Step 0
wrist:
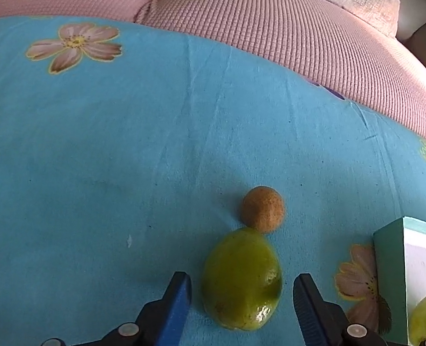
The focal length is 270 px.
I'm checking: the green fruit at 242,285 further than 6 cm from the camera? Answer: yes
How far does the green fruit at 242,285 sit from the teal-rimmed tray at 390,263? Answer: 11.4 cm
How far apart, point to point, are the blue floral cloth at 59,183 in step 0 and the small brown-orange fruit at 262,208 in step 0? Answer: 11.5 cm
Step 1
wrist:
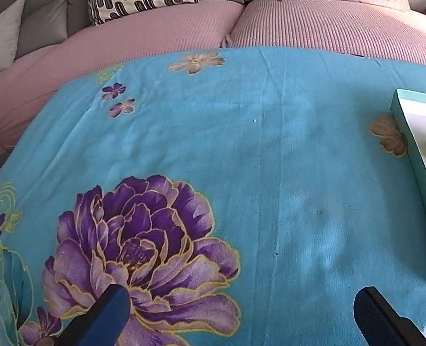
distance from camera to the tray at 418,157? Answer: 19.3 cm
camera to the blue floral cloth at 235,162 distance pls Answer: 25.4 cm
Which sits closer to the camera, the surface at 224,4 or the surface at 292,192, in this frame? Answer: the surface at 292,192
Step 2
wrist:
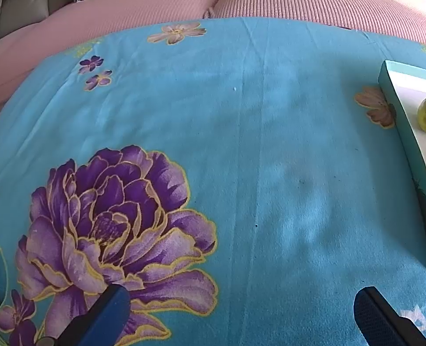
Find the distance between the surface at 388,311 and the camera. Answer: 7.0 cm
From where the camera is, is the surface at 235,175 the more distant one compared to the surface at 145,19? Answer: no
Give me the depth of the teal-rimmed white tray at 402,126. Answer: 19.9 cm
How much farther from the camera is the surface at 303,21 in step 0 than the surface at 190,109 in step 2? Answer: 9.5 cm
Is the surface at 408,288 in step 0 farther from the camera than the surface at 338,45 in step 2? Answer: no
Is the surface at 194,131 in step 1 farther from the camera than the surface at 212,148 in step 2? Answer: yes
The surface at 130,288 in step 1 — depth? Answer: 18.4 cm
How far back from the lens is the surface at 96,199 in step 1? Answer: 24.8 cm
